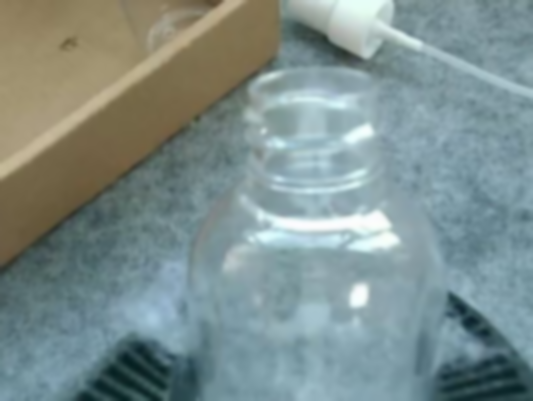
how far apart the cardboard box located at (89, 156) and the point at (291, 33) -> Roughly 10.2 cm.
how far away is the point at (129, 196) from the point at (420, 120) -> Roughly 11.0 cm.
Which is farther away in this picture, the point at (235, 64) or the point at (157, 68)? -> The point at (235, 64).
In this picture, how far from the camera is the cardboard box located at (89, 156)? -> Roughly 19.5 cm.
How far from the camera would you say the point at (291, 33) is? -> Roughly 24.7 cm.
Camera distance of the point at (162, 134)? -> Roughly 21.8 cm.
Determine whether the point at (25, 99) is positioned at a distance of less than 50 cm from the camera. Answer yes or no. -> Yes.
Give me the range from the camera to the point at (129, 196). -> Roughly 21.5 cm.
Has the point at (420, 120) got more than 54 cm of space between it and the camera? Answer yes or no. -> No.
